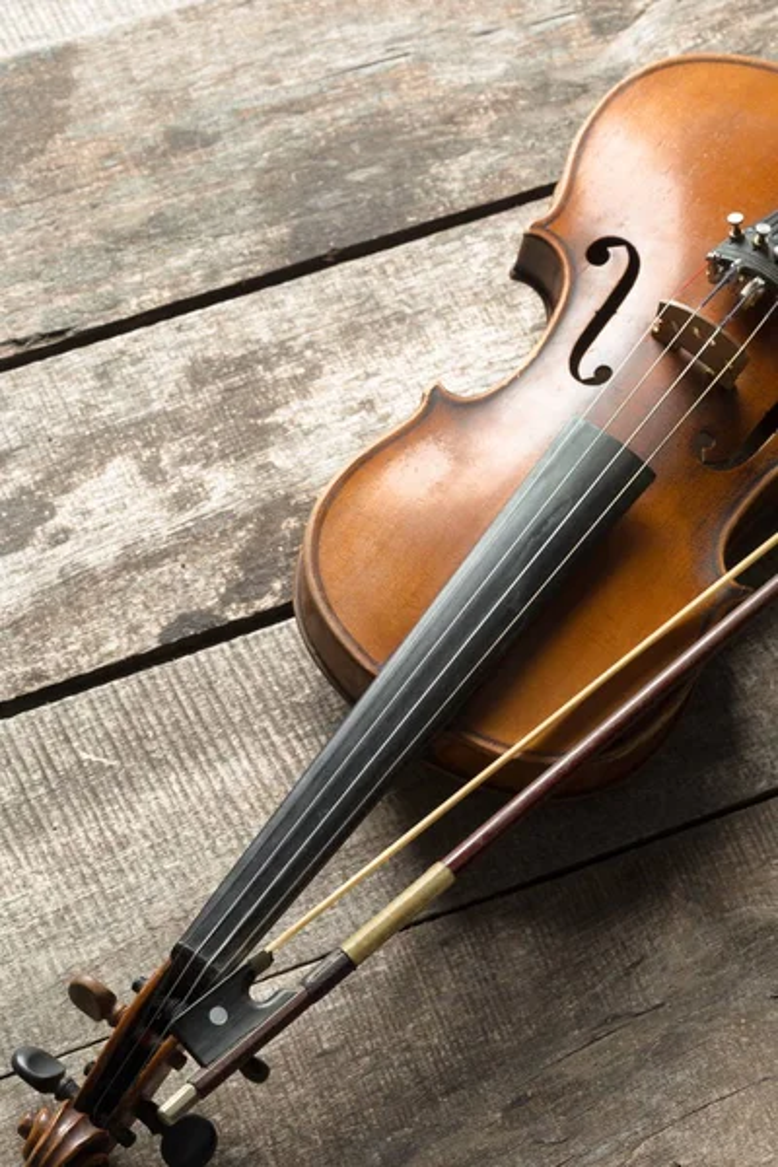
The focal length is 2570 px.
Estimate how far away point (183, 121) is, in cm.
120.1
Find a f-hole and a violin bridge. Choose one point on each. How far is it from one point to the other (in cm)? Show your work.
F-hole: pixel (607, 308), depth: about 107.0 cm
Violin bridge: pixel (699, 343), depth: about 104.6 cm
Gap across the image: about 3.9 cm
Depth gap = 107.0 - 104.6 = 2.4 cm
Straight-line distance = sqrt(gap across the image^2 + depth gap^2) = sqrt(3.9^2 + 2.4^2) = 4.6 cm
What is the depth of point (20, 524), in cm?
112.5
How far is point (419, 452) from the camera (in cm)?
103.3
